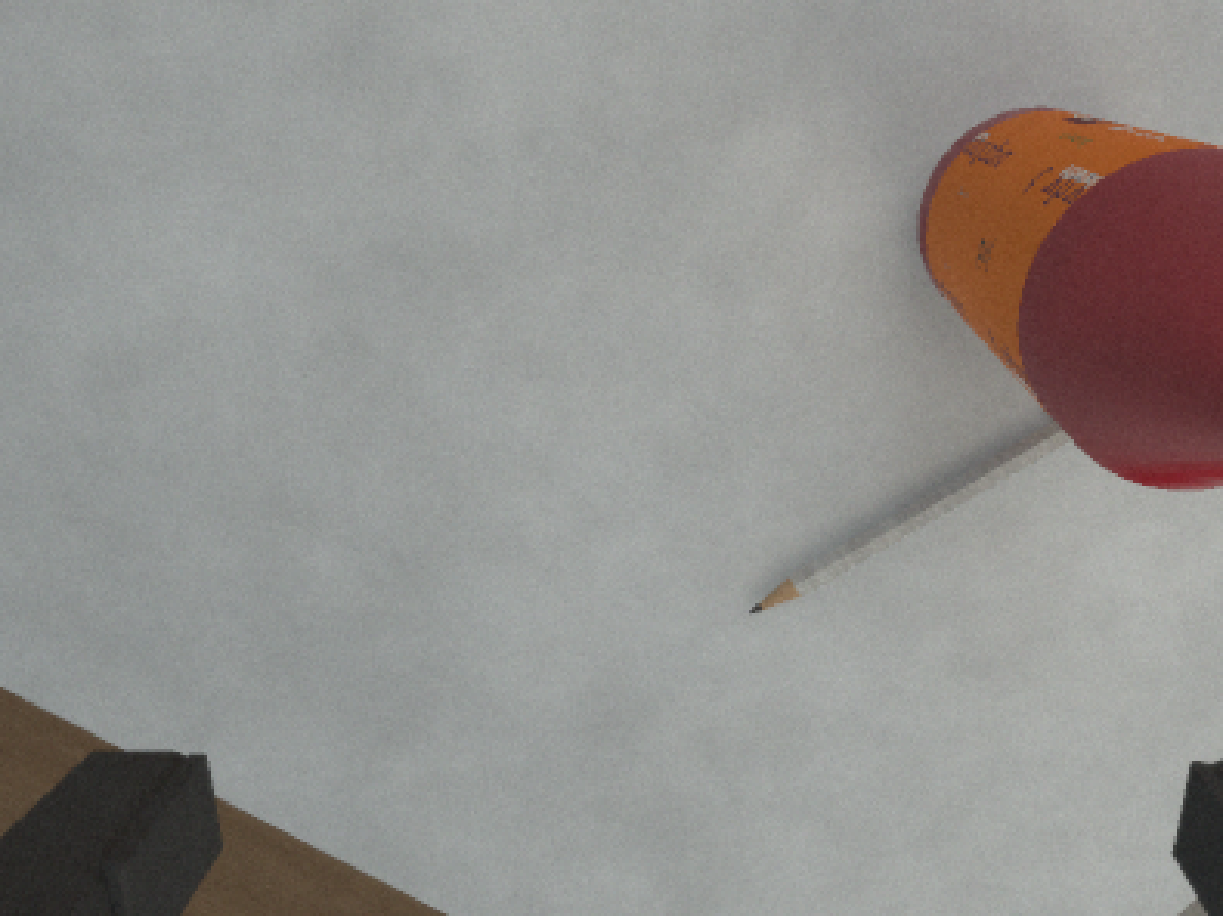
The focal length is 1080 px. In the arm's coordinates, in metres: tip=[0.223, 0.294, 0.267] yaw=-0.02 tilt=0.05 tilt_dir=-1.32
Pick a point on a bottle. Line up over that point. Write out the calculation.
Bottle: pixel (1196, 314)
Going straight down, the gripper lands at: (700, 229)
Error right in the picture ≈ 0.088 m
Error up in the picture ≈ 0.016 m, after correcting for the viewing angle (in raw pixels, the point is below the landing spot)
Picture right, in the arm's axes = (cos(yaw), sin(yaw)) = (cos(-0.02), sin(-0.02)) = (1.000, -0.020)
Picture up, in the arm's axes = (-sin(yaw), cos(yaw)) = (0.020, 1.000)
Move = error right * picture right + error up * picture up = 0.088 * (1.000, -0.020) + 0.016 * (0.020, 1.000) = (0.088, 0.014) m
Goal = tip + move = (0.223, 0.294) + (0.088, 0.014) = (0.311, 0.308) m
Distance to move = sqrt(0.088^2 + 0.014^2) = 0.089 m
Lined up already (within 0.02 m)? 0.089 >= 0.02, so no
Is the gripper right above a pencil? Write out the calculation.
Pencil: pixel (918, 515)
Going straight down, the gripper lands at: (700, 229)
Error right in the picture ≈ 0.078 m
Error up in the picture ≈ -0.096 m
Picture right, in the arm's axes = (cos(yaw), sin(yaw)) = (cos(-0.02), sin(-0.02)) = (1.000, -0.020)
Picture up, in the arm's axes = (-sin(yaw), cos(yaw)) = (0.020, 1.000)
Move = error right * picture right + error up * picture up = 0.078 * (1.000, -0.020) + (-0.096) * (0.020, 1.000) = (0.076, -0.098) m
Goal = tip + move = (0.223, 0.294) + (0.076, -0.098) = (0.299, 0.196) m
Distance to move = sqrt(0.076^2 + (-0.098)^2) = 0.124 m
Lined up (within 0.02 m)? 0.124 >= 0.02, so no
